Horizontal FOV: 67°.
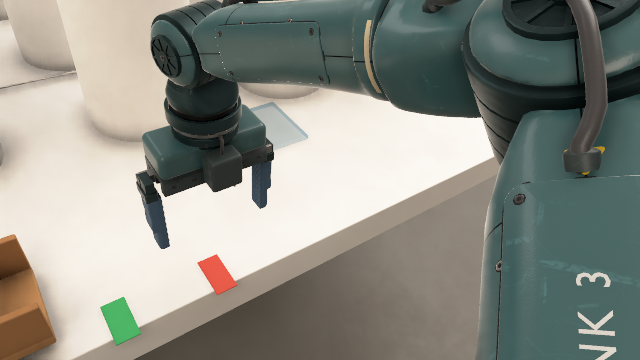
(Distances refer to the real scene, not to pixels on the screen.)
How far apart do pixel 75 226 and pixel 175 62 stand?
0.385 m

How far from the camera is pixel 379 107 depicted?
0.939 metres

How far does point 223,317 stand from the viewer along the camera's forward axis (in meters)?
1.354

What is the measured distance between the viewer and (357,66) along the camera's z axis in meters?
0.266

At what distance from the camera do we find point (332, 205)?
2.388ft

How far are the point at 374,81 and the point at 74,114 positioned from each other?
2.404 feet

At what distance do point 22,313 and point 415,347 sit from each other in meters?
1.080

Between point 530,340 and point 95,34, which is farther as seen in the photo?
point 95,34

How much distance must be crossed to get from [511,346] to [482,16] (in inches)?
5.20

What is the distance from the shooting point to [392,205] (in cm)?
74.0

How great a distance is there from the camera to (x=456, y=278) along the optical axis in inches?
60.17

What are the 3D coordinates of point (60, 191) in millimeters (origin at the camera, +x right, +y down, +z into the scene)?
(-376, 17, 700)

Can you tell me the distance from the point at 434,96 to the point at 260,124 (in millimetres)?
258

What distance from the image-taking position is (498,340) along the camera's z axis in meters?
0.135

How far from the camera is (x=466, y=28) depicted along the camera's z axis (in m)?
0.211

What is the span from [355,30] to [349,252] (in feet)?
4.421

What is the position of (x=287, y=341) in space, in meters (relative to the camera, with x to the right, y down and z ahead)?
(-0.089, 0.440, 1.317)

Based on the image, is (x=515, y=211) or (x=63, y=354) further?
(x=63, y=354)

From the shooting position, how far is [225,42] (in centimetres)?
34.4

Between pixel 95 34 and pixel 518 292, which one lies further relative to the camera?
pixel 95 34

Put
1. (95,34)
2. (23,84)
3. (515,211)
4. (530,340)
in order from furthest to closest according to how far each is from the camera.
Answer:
(23,84) > (95,34) > (515,211) > (530,340)

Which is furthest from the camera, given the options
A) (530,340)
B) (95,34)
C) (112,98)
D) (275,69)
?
(112,98)

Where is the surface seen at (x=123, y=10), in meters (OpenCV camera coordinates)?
(-0.265, -0.228, 0.652)
